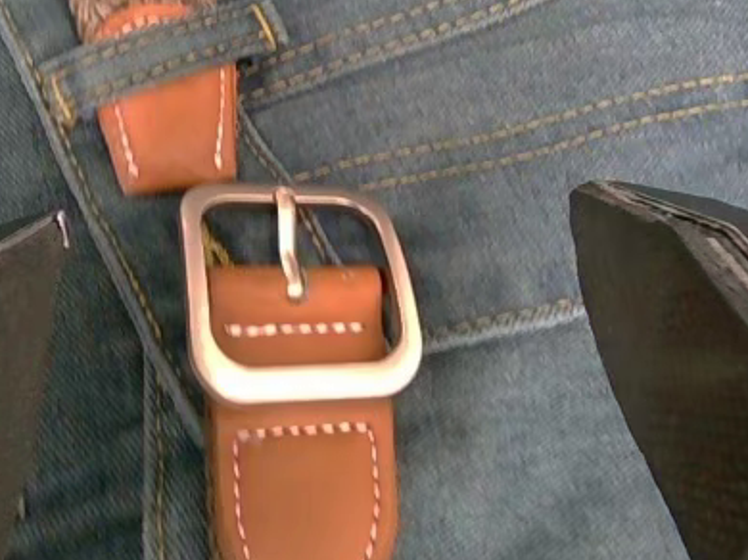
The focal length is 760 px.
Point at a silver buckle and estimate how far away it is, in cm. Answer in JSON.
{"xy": [236, 384], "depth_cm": 11.3}
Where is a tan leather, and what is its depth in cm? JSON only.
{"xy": [302, 472], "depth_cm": 11.5}
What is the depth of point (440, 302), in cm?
13.7
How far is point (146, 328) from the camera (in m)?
0.13
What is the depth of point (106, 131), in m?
0.14
